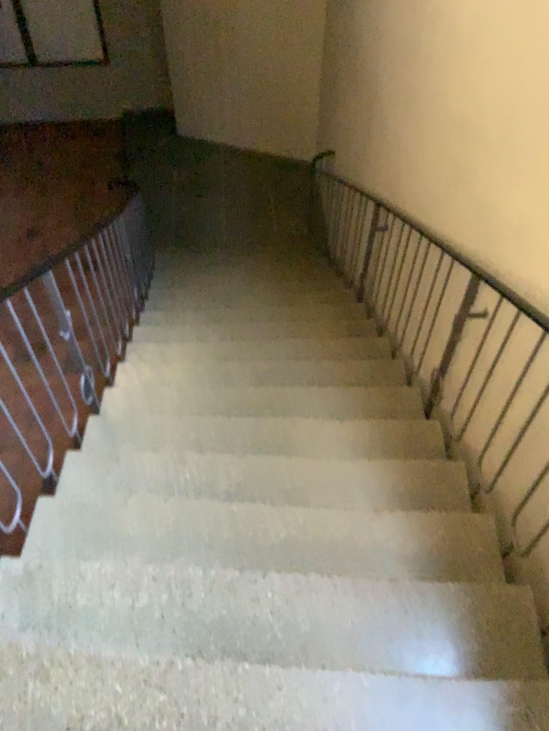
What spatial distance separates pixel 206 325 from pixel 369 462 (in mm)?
1898

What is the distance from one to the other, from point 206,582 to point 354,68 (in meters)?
4.41

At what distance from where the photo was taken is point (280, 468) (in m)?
2.50

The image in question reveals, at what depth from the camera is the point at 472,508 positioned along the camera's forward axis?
2336 mm

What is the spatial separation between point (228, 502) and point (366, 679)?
2.87 feet

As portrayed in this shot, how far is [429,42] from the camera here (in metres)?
3.08

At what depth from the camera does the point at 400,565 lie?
1978mm

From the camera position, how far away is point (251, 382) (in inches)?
130

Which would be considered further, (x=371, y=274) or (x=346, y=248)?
(x=346, y=248)

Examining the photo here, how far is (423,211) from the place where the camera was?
10.9 feet

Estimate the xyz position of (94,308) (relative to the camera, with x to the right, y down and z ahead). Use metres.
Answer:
(-0.89, -0.25, 3.05)

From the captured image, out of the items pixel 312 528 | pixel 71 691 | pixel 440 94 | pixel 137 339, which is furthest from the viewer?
pixel 137 339

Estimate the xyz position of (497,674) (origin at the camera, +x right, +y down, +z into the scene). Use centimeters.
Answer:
(61, 86, 167)

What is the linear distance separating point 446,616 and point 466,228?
5.44ft

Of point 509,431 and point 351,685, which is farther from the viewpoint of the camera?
point 509,431

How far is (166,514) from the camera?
2.20 m

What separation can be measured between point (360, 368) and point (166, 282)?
210 centimetres

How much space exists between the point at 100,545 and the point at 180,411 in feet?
3.37

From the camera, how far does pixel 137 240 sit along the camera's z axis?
4.07m

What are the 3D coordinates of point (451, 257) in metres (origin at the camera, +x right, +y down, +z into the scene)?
(0.84, -0.48, 2.88)

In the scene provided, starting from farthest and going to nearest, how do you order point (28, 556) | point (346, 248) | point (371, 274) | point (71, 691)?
point (346, 248)
point (371, 274)
point (28, 556)
point (71, 691)

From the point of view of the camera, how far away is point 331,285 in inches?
194

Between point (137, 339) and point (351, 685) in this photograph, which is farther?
point (137, 339)
